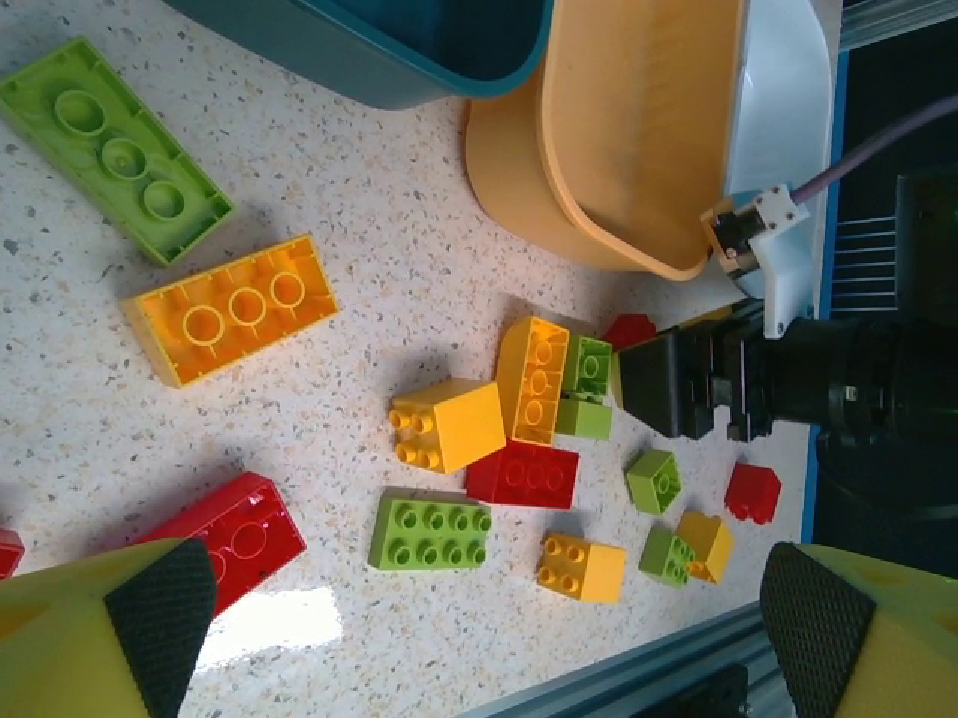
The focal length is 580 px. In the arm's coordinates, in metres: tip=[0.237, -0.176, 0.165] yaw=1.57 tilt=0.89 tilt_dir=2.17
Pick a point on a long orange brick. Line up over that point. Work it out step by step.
Long orange brick: at (232, 307)
Spot straight below the gripper: (173, 450)
Error right in the picture ~ 0.013 m
Error up in the picture ~ 0.050 m
Picture right, in the arm's axes = (cos(yaw), sin(yaw)) = (cos(1.57), sin(1.57)) = (0.001, 1.000)
Picture up, in the arm's axes = (-sin(yaw), cos(yaw)) = (-1.000, 0.001)
Move = error right * picture right + error up * picture up = 0.013 * (0.001, 1.000) + 0.050 * (-1.000, 0.001) = (-0.050, 0.013) m
New position = tip + move = (0.237, -0.176) + (-0.050, 0.013) = (0.187, -0.163) m
Distance to move = sqrt((-0.050)**2 + 0.013**2) = 0.052 m
Lined up before moving (within 0.02 m)? 0.052 >= 0.02, so no
